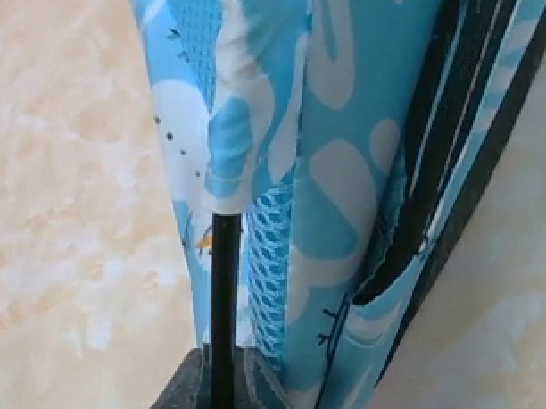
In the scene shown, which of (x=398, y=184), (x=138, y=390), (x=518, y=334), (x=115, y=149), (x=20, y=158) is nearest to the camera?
(x=398, y=184)

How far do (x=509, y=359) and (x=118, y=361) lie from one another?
144mm

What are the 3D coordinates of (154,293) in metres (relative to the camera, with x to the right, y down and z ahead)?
(-0.047, 0.035, 0.271)

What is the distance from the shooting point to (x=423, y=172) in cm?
16.7

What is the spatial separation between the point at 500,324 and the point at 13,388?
0.198 m

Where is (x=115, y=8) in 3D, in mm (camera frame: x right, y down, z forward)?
(-76, -93, 339)

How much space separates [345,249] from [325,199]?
14mm

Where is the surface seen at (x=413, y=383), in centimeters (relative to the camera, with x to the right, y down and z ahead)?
(4.4, 5.6, 21.6)

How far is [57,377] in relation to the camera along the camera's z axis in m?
0.278

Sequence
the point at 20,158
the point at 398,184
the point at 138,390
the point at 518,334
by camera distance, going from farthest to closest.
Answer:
the point at 20,158 → the point at 138,390 → the point at 518,334 → the point at 398,184

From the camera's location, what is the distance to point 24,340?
0.960 feet

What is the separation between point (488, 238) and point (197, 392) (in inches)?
5.41

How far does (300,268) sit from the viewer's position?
145mm

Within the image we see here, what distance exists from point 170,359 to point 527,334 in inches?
4.95

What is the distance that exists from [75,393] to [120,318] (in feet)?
0.115

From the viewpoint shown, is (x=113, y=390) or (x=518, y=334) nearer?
(x=518, y=334)

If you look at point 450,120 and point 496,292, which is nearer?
point 450,120

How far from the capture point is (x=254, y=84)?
114 millimetres

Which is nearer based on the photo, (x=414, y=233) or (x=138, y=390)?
(x=414, y=233)

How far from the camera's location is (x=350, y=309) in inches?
6.19

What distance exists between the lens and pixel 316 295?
14.9 cm

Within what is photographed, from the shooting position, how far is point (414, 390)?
0.705ft

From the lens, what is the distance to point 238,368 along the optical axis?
0.412 feet
